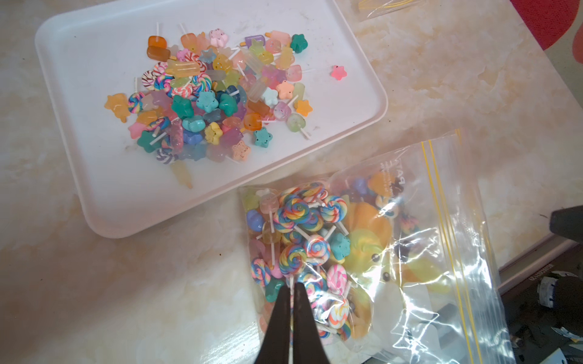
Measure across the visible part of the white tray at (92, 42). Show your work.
Actual span: about 38.6 cm
Edges: (61, 134), (360, 47)
Span in pixels = sqrt((360 - 61)^2 + (134 - 47)^2) = 311 px
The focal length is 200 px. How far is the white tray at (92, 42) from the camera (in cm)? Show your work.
Depth = focal length * actual span / span in pixels = 200 * 38.6 / 311 = 24.8 cm
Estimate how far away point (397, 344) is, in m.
0.18
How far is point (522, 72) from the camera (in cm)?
34.0
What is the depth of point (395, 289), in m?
0.19
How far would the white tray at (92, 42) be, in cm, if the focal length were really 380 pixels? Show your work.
Depth = focal length * actual span / span in pixels = 380 * 38.6 / 311 = 47.2 cm
